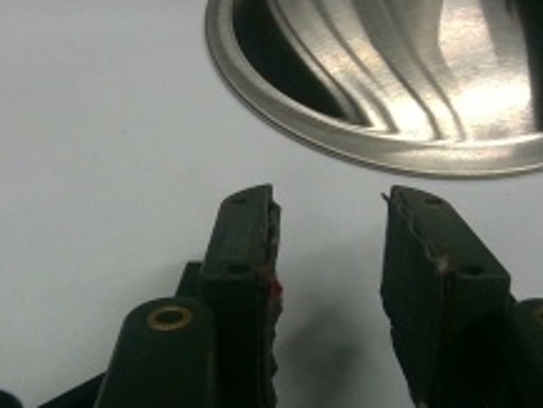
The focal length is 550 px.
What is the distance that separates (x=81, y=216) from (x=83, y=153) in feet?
0.07

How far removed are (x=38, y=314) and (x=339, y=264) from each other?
0.07m

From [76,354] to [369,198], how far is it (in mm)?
78

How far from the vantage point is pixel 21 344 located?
11.8cm

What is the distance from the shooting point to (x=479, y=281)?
0.07 metres

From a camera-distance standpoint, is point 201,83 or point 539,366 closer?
point 539,366

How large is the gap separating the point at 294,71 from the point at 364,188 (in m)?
0.04

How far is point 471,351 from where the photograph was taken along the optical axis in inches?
2.67

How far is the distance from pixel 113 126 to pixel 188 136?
2.3 cm

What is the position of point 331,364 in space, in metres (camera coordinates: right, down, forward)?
(0.013, 0.033, 0.112)

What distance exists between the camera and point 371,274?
0.12 metres

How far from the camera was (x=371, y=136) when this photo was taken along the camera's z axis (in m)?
0.15

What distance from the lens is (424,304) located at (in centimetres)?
7.3

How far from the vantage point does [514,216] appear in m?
0.13

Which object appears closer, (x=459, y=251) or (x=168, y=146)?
(x=459, y=251)

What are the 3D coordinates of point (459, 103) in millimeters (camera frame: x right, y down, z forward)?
(52, -28, 150)

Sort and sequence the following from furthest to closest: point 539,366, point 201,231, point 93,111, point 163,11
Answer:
point 163,11
point 93,111
point 201,231
point 539,366

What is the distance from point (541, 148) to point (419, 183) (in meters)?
0.03

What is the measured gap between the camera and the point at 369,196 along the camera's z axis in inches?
5.45

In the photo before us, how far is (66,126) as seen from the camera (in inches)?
6.24

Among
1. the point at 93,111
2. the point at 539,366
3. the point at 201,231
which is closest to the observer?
the point at 539,366

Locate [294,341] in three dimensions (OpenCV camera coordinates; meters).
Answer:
(0.005, 0.030, 0.116)

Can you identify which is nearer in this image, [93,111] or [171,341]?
[171,341]
